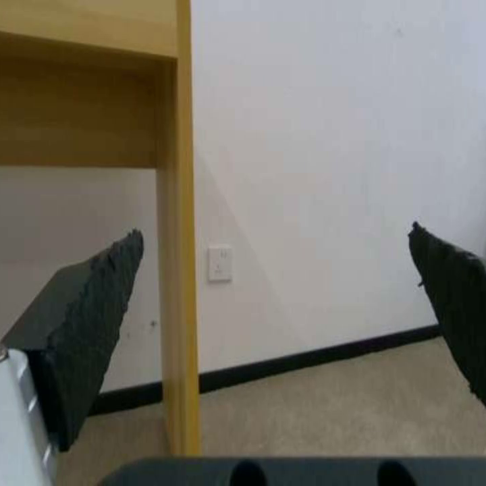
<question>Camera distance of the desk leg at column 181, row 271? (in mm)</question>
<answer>Approximately 614 mm.</answer>
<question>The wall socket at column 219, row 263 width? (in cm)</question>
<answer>Approximately 8.6 cm.</answer>
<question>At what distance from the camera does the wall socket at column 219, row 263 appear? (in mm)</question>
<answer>Approximately 1125 mm.</answer>
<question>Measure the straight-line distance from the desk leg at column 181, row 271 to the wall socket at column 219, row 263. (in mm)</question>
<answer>Approximately 512 mm.</answer>
